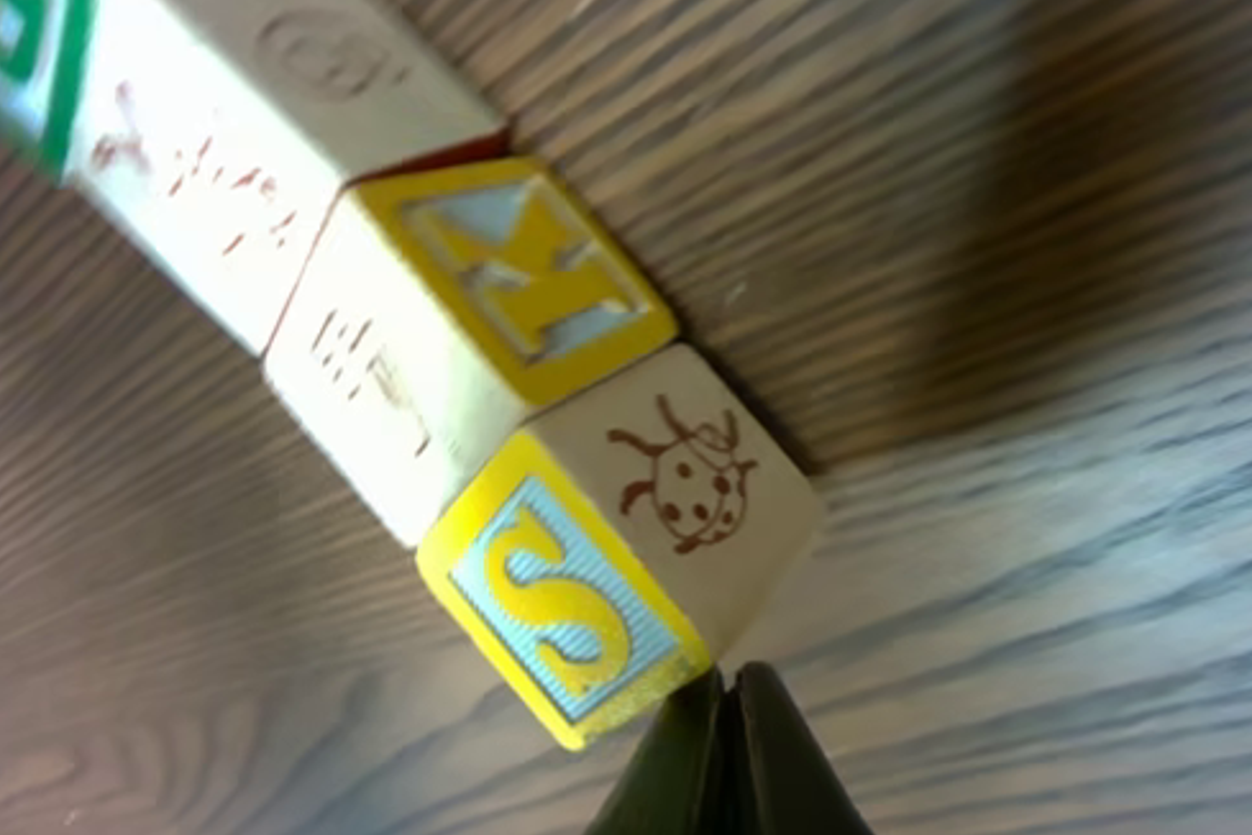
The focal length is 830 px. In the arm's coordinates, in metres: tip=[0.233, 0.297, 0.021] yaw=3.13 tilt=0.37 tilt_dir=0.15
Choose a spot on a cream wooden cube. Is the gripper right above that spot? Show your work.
Cream wooden cube: pixel (618, 541)
Spot straight below the gripper: (798, 549)
Offset right in the picture ≈ -0.011 m
Offset up in the picture ≈ 0.021 m
Picture right, in the arm's axes = (cos(yaw), sin(yaw)) = (cos(3.13), sin(3.13)) = (-1.000, 0.012)
Picture up, in the arm's axes = (-sin(yaw), cos(yaw)) = (-0.012, -1.000)
Move = offset right × picture right + offset up × picture up = -0.011 × (-1.000, 0.012) + 0.021 × (-0.012, -1.000) = (0.011, -0.021) m
Target = tip + move = (0.233, 0.297) + (0.011, -0.021) = (0.244, 0.276) m
Distance to move = √(0.011² + (-0.021)²) = 0.024 m
Lined up (within 0.02 m)? 0.024 ≥ 0.02, so no
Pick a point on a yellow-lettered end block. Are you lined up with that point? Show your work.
Yellow-lettered end block: pixel (551, 298)
Spot straight below the gripper: (798, 549)
Offset right in the picture ≈ -0.027 m
Offset up in the picture ≈ 0.040 m
Picture right, in the arm's axes = (cos(yaw), sin(yaw)) = (cos(3.13), sin(3.13)) = (-1.000, 0.012)
Picture up, in the arm's axes = (-sin(yaw), cos(yaw)) = (-0.012, -1.000)
Move = offset right × picture right + offset up × picture up = -0.027 × (-1.000, 0.012) + 0.040 × (-0.012, -1.000) = (0.027, -0.040) m
Target = tip + move = (0.233, 0.297) + (0.027, -0.040) = (0.260, 0.257) m
Distance to move = √(0.027² + (-0.040)²) = 0.048 m
Lined up (within 0.02 m)? 0.048 ≥ 0.02, so no
